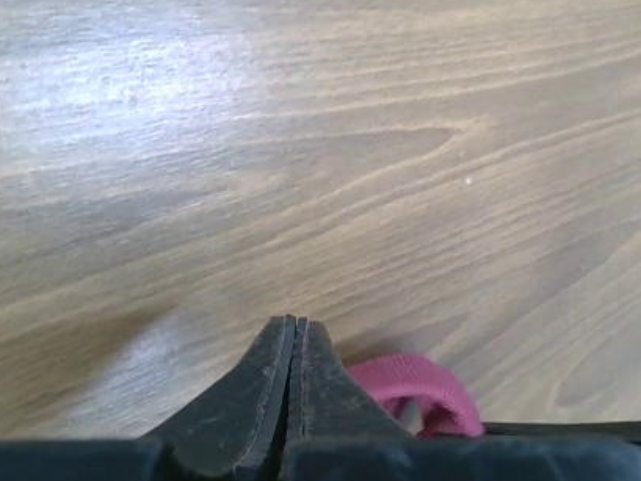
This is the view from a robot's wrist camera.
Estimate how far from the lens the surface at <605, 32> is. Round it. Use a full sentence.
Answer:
The surface at <605, 32> has a depth from the camera of 28 centimetres.
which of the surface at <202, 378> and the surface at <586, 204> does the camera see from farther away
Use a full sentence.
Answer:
Looking at the surface at <202, 378> and the surface at <586, 204>, the one further back is the surface at <586, 204>.
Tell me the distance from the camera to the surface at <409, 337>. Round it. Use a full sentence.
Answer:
The camera is separated from the surface at <409, 337> by 23 centimetres.
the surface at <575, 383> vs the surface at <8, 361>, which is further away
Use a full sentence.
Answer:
Out of the surface at <575, 383> and the surface at <8, 361>, the one further from the camera is the surface at <575, 383>.
